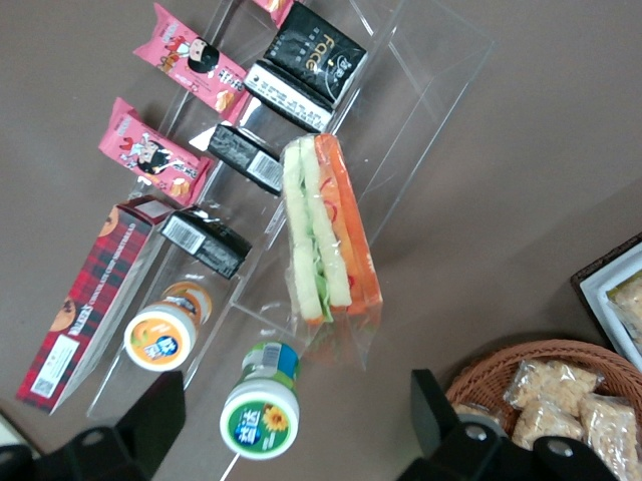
Query: Distance, please: fingertips to the sandwich at (326,236). Give it in cm. Just the number.
Result: 11.2
Query: The green-capped jar at (259,414) - right of the hand or not? Yes or no?
Result: no
Query: Advance the TCP 6.2 centimeters along its approach direction: would it remain short of the green-capped jar at (259,414)? Yes or no?
Result: yes
Query: vertical distance from gripper axis to the green-capped jar at (259,414) (gripper frame)? Give it in cm. Just the number. Positive means up.
Result: -8.1
